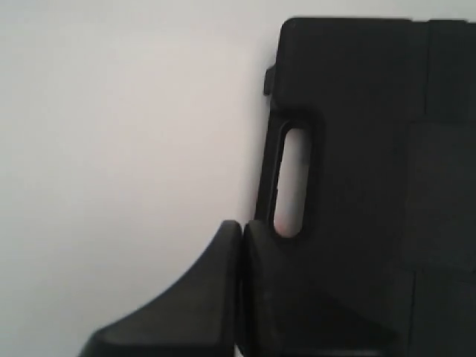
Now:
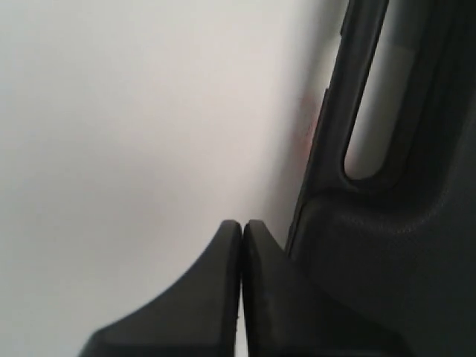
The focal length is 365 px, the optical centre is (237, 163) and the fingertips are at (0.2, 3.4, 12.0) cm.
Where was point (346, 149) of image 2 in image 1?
[272, 213]
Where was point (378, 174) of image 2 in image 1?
[297, 232]
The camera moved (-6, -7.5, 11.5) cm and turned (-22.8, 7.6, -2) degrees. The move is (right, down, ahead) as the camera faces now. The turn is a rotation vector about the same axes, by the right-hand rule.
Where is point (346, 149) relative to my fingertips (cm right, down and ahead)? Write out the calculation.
Match in image 1: (272, 213)
Lens distortion: small
With the camera's turn undone = (272, 213) rotated by (22.8, -7.6, 2) degrees = (224, 65)
Shift in x = 224 - 346 = -122 px
Pixels from centre = 224 - 237 = -13 px
Depth = (focal length * move right - pixels from centre * move ahead) / shift = (365 * (-6) - (-13) * 11.5) / (-122) = (-2190 - (-149.5)) / (-122) = -2040.5 / (-122) = 16.7 cm
Right of the camera = (x - centre x) * depth / focal length = (346 - 237) * 16.7 / 365 = 5.0 cm
Down from the camera = (y - centre y) * depth / focal length = (149 - 163) * 16.7 / 365 = -0.6 cm
Offset = (right, down, depth) - fingertips = (5.0, -0.6, 16.7) - (0.2, 3.4, 12.0) = (4.8, -4.0, 4.7) cm
Between the fingers? no
